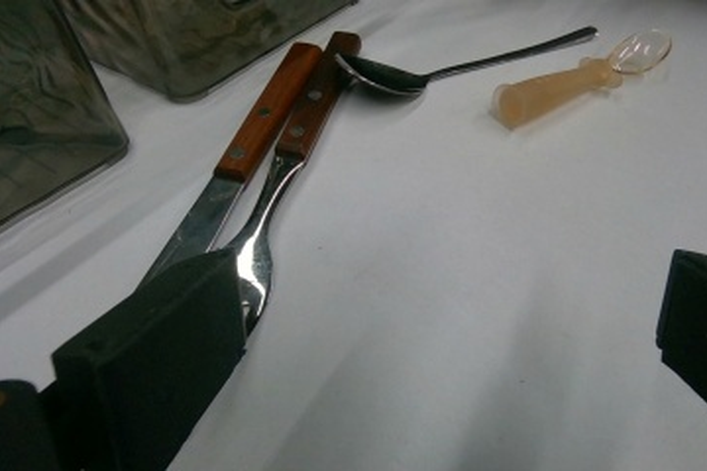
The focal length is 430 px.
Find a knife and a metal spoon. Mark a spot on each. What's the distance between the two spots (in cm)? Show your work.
Knife: pixel (191, 240), depth ~ 14.7 cm
Metal spoon: pixel (393, 81), depth ~ 20.8 cm
Gap in the image plane ~ 10.2 cm
Depth gap = 20.8 - 14.7 = 6.1 cm
Straight-line distance = sqrt(gap in the image plane**2 + depth gap**2) = sqrt(10.2**2 + 6.1**2) = 11.9 cm
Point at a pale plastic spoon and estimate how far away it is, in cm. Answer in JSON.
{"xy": [527, 99], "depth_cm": 20.0}
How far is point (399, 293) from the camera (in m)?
0.147
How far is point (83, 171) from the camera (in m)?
0.161
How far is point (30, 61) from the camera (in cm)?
13.1
